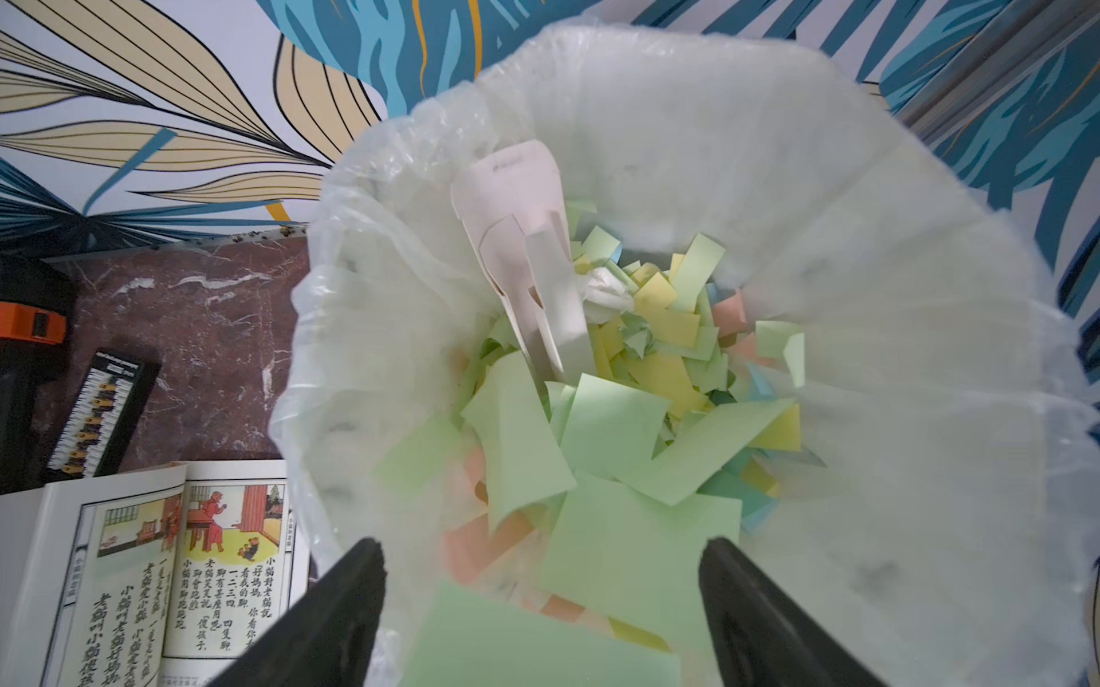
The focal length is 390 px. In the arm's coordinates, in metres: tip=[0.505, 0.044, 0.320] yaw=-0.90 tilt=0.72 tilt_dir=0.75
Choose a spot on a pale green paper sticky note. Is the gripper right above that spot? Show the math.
Pale green paper sticky note: pixel (719, 435)
Going straight down, the gripper lands at: (555, 504)
Error right in the picture ≈ 0.077 m
Error up in the picture ≈ 0.030 m
Picture right, in the arm's axes = (cos(yaw), sin(yaw)) = (cos(-0.90), sin(-0.90)) = (0.622, -0.783)
Picture up, in the arm's axes = (-sin(yaw), cos(yaw)) = (0.783, 0.622)
Move = error right × picture right + error up × picture up = 0.077 × (0.622, -0.783) + 0.030 × (0.783, 0.622) = (0.071, -0.042) m
Goal = tip + move = (0.505, 0.044) + (0.071, -0.042) = (0.576, 0.002) m
Length of the move = √(0.071² + (-0.042)²) = 0.082 m
Lined up (within 0.02 m)? 0.082 ≥ 0.02, so no
